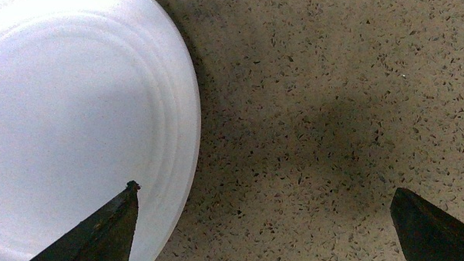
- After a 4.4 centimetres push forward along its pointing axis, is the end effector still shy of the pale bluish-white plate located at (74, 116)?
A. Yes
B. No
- A. Yes
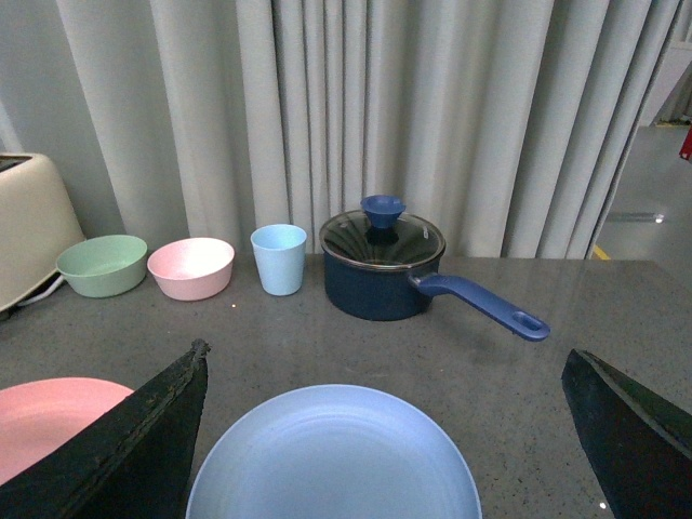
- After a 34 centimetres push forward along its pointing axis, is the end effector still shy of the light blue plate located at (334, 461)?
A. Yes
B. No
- B. No
